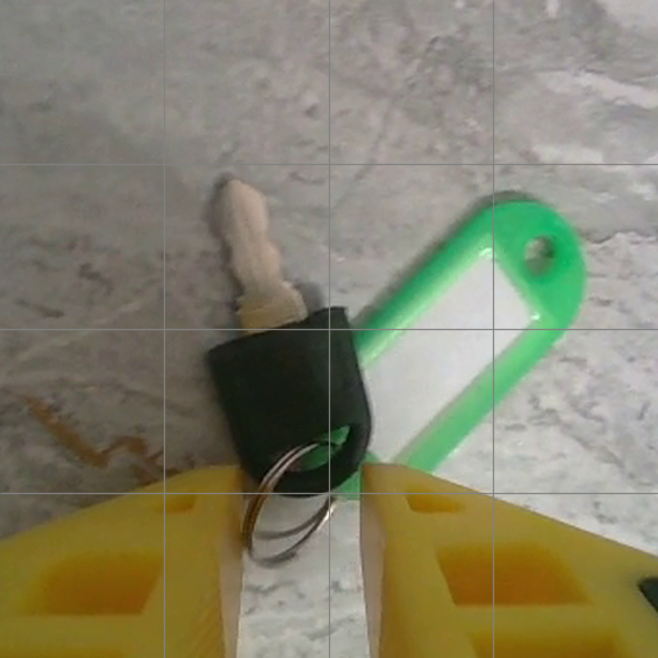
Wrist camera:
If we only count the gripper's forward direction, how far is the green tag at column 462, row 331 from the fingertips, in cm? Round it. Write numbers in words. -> Two centimetres.
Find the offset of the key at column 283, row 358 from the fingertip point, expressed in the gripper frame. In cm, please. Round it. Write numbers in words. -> Left by zero centimetres, then up by two centimetres, then forward by one centimetre.
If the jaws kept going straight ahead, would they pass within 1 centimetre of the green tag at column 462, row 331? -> No.
